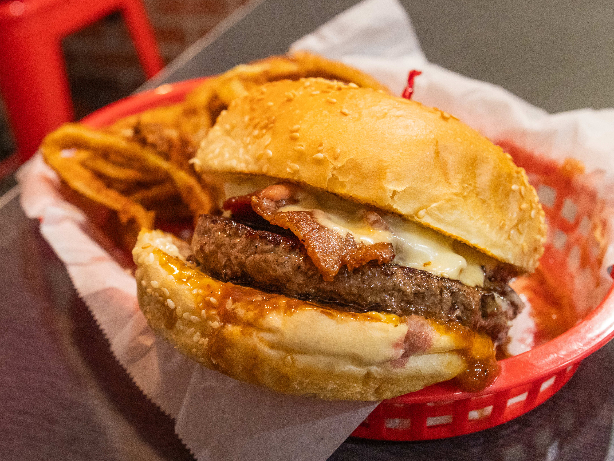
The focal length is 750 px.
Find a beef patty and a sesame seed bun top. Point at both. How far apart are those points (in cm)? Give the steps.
Beef patty: pixel (347, 288), depth ≈ 23.2 cm
Sesame seed bun top: pixel (383, 161), depth ≈ 23.3 cm
Difference across the image ≈ 4.1 cm
Depth difference = 23.3 − 23.2 = 0.1 cm
Distance = √(difference across the image² + depth difference²) = √(4.1² + 0.1²) = 4.1 cm
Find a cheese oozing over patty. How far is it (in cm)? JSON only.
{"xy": [395, 231], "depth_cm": 23.9}
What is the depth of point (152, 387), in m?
0.263
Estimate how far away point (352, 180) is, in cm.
23.4
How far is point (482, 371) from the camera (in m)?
0.228
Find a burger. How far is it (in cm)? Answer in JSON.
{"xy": [344, 247], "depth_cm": 23.1}
